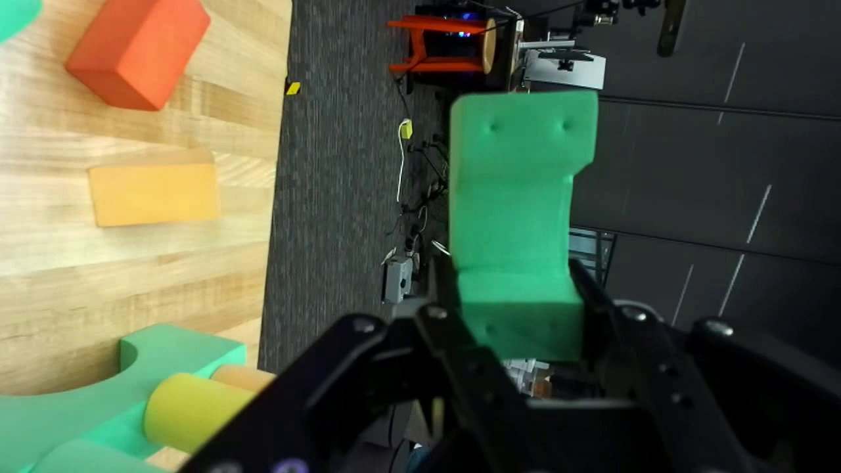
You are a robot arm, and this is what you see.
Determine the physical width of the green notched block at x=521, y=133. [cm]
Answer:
3.7cm
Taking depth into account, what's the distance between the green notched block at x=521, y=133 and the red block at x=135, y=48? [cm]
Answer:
23.0cm
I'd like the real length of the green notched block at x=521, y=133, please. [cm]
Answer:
7.8cm
